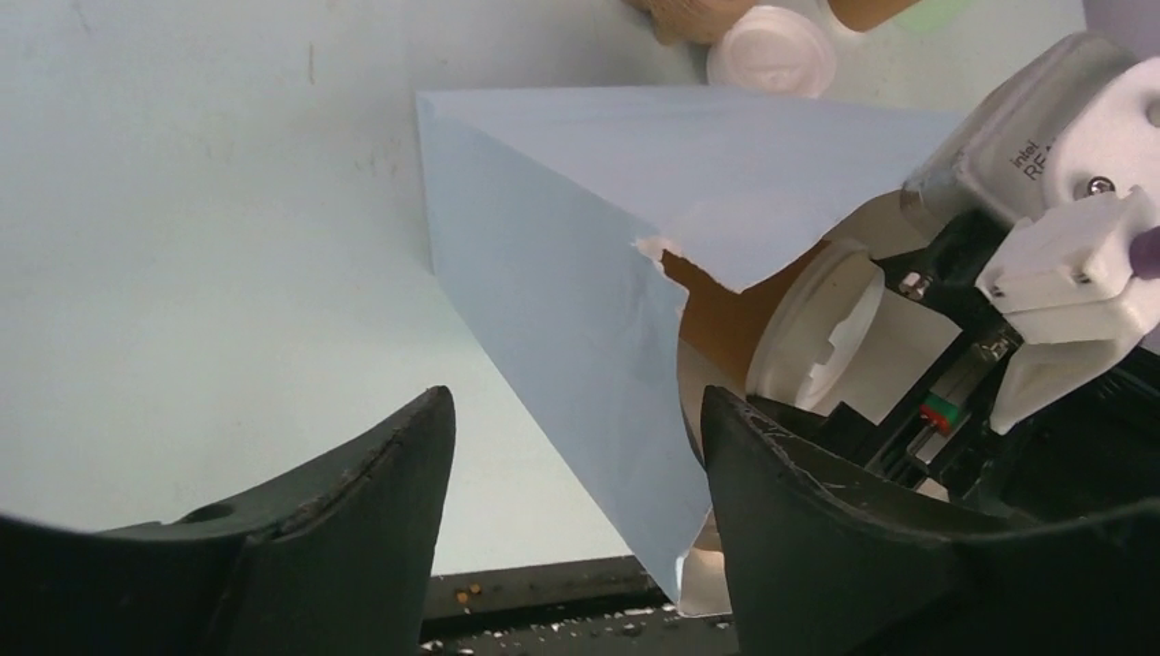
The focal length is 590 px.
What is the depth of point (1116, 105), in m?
0.10
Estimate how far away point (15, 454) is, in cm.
28.6
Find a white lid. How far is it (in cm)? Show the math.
Position in the image: (774, 55)
Edge pixels: (720, 42), (836, 58)
Size in pixels = √((836 − 720)² + (58 − 42)²) = 117 px
True size ≈ 9.6 cm
Distance from the camera = focal length × true size ÷ size in pixels = 590 × 9.6 ÷ 117 = 48.4 cm
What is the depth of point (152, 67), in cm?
33.3
